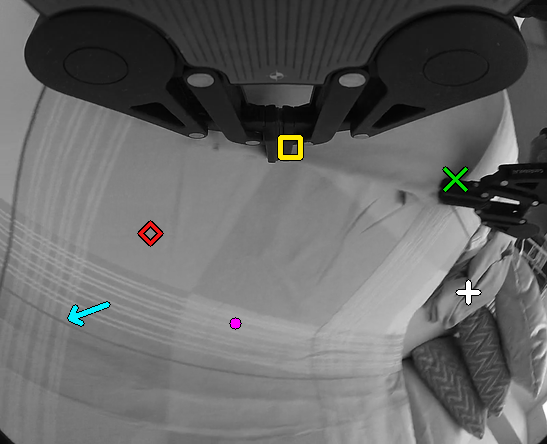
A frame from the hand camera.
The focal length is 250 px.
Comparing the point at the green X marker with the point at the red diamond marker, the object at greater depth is the point at the green X marker.
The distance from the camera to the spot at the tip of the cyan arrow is 15 centimetres.
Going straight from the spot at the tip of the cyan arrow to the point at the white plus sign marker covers 65 centimetres.
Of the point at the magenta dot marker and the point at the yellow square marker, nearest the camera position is the point at the yellow square marker.
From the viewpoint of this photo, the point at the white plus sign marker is 42 centimetres away.
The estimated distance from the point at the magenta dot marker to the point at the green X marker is 27 centimetres.
